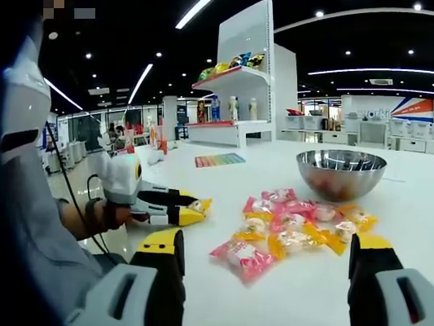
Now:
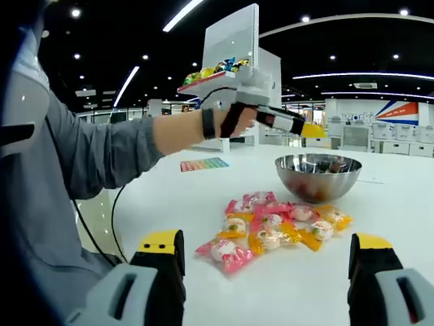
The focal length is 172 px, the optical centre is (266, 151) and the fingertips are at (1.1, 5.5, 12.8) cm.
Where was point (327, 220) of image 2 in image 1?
[352, 221]
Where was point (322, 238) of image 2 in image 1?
[348, 240]
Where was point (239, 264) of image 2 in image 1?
[259, 269]
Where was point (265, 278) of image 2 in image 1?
[286, 285]
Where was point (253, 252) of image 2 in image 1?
[274, 256]
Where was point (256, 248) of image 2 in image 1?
[277, 252]
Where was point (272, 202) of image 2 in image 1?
[293, 201]
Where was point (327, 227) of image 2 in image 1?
[353, 229]
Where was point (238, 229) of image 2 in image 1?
[258, 230]
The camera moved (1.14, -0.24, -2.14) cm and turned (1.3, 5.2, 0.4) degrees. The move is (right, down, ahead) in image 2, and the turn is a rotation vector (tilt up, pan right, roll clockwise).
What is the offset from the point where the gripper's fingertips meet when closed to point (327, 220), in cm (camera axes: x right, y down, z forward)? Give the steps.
In image 1: (352, 221)
Lens distortion: too large to triangulate
Depth ≈ 25.9 cm
Right of the camera ≈ 10.1 cm
Down from the camera ≈ 11.6 cm
Offset = (right, down, depth) - fingertips = (10.1, 11.6, 25.9) - (1.1, 5.5, 12.8) = (9.0, 6.1, 13.1) cm
Would closing now pinch that exact spot? no
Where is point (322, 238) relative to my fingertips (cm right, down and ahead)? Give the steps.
In image 1: (348, 240)
Lens distortion: too large to triangulate
Depth ≈ 22.6 cm
Right of the camera ≈ 8.5 cm
Down from the camera ≈ 13.1 cm
Offset = (right, down, depth) - fingertips = (8.5, 13.1, 22.6) - (1.1, 5.5, 12.8) = (7.4, 7.6, 9.8) cm
Would closing now pinch that exact spot? no
